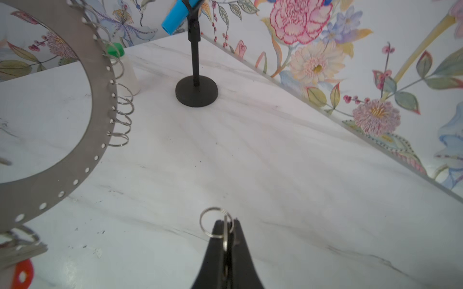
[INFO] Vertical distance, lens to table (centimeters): 28.5
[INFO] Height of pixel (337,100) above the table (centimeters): 1.9
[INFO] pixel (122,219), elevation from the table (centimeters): 0.0
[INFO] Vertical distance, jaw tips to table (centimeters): 18.0
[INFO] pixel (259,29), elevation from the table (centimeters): 8.9
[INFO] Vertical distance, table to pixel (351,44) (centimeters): 14.1
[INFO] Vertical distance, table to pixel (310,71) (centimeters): 5.2
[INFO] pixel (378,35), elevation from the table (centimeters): 17.0
